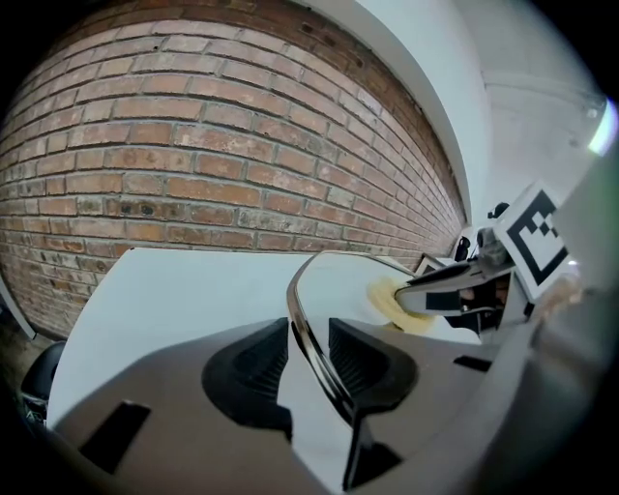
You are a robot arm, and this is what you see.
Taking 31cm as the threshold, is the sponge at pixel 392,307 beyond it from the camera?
No.
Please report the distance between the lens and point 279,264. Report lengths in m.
0.288m.
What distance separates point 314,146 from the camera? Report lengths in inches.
14.0in.
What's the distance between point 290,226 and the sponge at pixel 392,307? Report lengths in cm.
34.4cm.
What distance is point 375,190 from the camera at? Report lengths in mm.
525mm.
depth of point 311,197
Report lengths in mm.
424mm.
